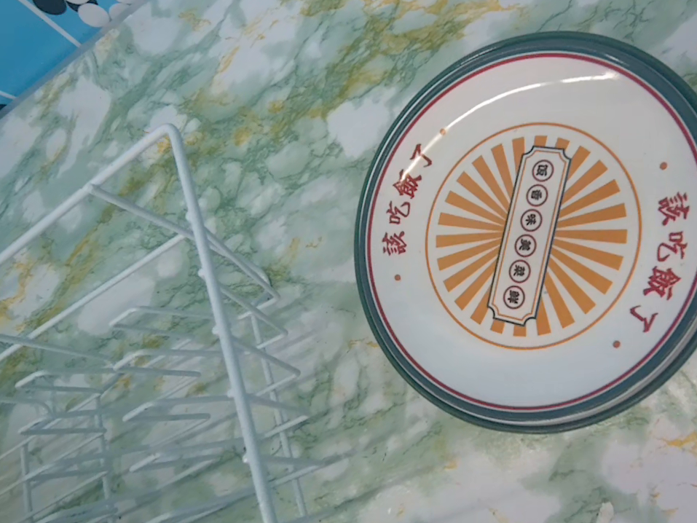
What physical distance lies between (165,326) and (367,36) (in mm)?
249

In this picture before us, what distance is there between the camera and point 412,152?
10.83 inches

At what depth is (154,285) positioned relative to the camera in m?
0.418

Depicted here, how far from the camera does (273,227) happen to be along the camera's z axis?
0.364 meters

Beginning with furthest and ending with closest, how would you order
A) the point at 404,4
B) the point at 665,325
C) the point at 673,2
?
the point at 404,4 → the point at 673,2 → the point at 665,325

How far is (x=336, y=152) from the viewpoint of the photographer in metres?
0.346

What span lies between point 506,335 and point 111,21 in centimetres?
51.9

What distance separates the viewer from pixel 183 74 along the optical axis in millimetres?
450

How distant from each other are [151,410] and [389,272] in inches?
9.00

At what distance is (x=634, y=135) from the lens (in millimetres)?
214

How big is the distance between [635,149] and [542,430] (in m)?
0.133

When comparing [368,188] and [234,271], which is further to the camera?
[234,271]

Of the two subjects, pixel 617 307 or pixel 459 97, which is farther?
pixel 459 97

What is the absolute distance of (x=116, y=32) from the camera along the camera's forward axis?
1.677 feet

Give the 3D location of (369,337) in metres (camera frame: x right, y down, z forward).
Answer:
(0.016, 0.045, 0.303)

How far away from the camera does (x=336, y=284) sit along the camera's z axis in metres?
0.324

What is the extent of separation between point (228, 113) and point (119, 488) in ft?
0.905

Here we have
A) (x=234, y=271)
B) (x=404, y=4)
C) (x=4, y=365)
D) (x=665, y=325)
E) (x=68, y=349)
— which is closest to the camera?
(x=665, y=325)

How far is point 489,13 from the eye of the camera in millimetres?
302

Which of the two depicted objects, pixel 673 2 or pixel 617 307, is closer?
pixel 617 307

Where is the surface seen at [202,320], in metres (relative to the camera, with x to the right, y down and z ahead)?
(-0.100, 0.042, 0.383)

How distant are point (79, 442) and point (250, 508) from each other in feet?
0.584

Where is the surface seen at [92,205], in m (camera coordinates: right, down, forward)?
(-0.212, -0.044, 0.479)
